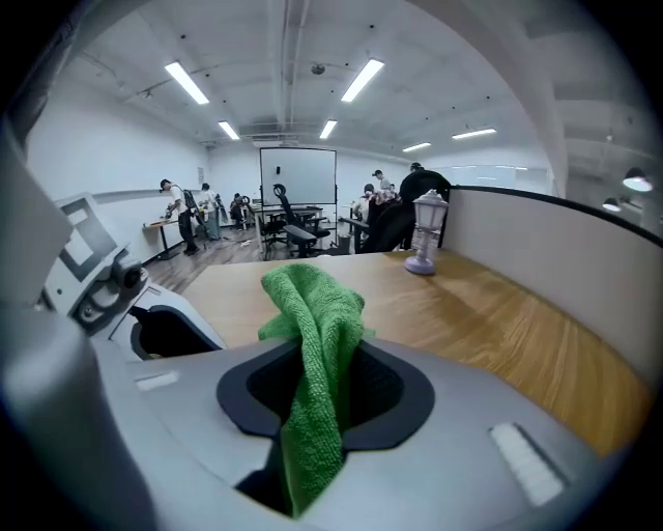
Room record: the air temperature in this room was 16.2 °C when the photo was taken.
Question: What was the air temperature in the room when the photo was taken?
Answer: The air temperature in the room was 16.2 °C.

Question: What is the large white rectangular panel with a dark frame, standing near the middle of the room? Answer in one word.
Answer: Whiteboard

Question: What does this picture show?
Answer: A wide-angle view from a gripper holding a green cloth at a wooden desk, with people, office chairs and a whiteboard in the white room beyond.

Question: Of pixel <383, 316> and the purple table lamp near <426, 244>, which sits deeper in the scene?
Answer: the purple table lamp near <426, 244>

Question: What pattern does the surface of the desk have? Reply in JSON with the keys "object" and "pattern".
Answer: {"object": "desk", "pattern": "wood grain"}

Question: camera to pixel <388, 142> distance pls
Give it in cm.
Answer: around 491.3 centimeters

